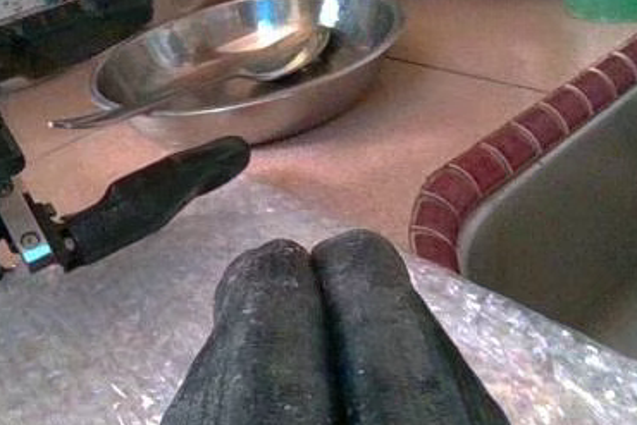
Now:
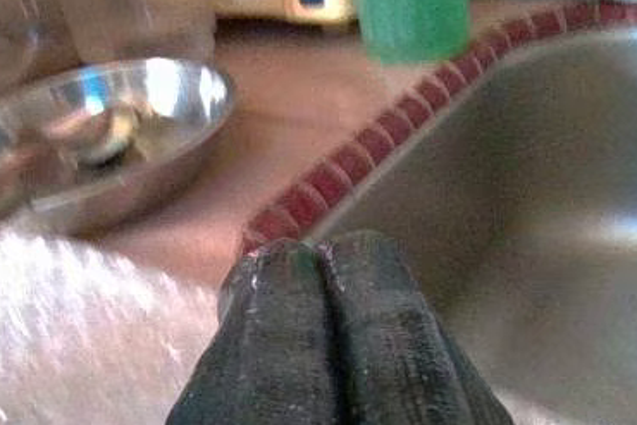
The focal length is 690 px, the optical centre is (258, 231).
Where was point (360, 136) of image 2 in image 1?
[554, 98]
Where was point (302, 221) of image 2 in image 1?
[482, 183]
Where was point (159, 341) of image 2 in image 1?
hidden
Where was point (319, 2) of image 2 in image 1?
out of view
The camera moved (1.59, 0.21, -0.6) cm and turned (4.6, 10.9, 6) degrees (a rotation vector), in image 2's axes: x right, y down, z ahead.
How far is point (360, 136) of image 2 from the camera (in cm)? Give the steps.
Same point in image 1: (554, 98)
Lens distortion: small
With the camera's turn undone = (554, 98) rotated by (-4.6, -10.9, -6) degrees = (395, 139)
Parallax in x = 395 - 360 = 35 px
Pixels from centre = 395 - 258 = 137 px
Depth = (focal length * move right - pixels from centre * move ahead) / parallax = (690 * 1.59 - 137 * (-0.6)) / 35 = (1097.1 - (-82.2)) / 35 = 1179.3 / 35 = 33.7 cm
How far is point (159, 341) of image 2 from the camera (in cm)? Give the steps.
Same point in image 1: hidden, so can't triangulate
Depth ≈ 19.7 cm
